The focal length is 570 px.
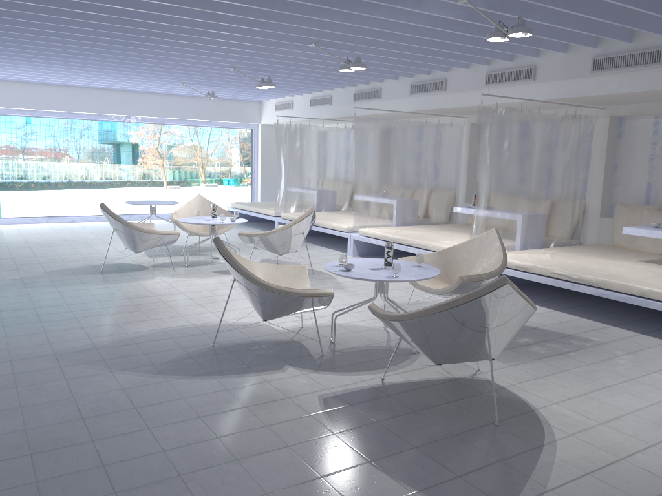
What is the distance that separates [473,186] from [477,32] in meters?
3.68

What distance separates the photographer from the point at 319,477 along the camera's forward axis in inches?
92.5

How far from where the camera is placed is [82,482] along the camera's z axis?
227 centimetres

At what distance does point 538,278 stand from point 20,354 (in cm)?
418

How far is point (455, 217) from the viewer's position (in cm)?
871

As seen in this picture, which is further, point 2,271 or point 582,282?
point 2,271

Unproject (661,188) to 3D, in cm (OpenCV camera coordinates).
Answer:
(369, -67, 641)

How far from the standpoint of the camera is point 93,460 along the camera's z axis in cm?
243

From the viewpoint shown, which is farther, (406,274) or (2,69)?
(2,69)

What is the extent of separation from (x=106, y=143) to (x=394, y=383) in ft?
35.2

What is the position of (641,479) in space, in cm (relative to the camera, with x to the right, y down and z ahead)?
(130, 97, 241)

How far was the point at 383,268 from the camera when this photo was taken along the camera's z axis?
4082 millimetres

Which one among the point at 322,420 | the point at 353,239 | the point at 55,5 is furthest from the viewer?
the point at 353,239

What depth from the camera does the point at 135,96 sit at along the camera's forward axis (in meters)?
10.8

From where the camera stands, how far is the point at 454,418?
9.60ft

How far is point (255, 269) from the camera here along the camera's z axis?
4284 millimetres

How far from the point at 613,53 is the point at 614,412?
390 cm

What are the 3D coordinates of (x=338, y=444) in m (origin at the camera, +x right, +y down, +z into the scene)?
(0.03, 0.90, 2.63)

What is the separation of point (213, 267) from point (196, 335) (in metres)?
2.61

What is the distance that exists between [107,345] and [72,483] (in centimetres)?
172

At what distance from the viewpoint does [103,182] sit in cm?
1236

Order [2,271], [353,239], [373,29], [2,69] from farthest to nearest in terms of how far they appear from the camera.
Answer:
[2,69], [353,239], [2,271], [373,29]
